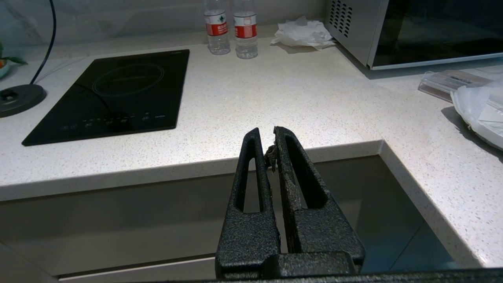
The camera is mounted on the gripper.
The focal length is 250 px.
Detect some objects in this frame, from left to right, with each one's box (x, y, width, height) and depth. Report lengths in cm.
1. black round lamp base: [0, 85, 46, 33], 60.9 cm
2. black induction cooktop: [22, 50, 167, 96], 62.1 cm
3. clear plastic water bottle: [204, 0, 26, 55], 72.5 cm
4. clear plastic water bottle: [233, 0, 25, 59], 68.7 cm
5. crumpled white plastic bag: [271, 16, 64, 34], 81.1 cm
6. silver microwave oven: [325, 0, 178, 70], 55.0 cm
7. clear plastic box: [418, 70, 75, 33], 55.4 cm
8. crumpled white plastic bag: [451, 79, 52, 71], 45.5 cm

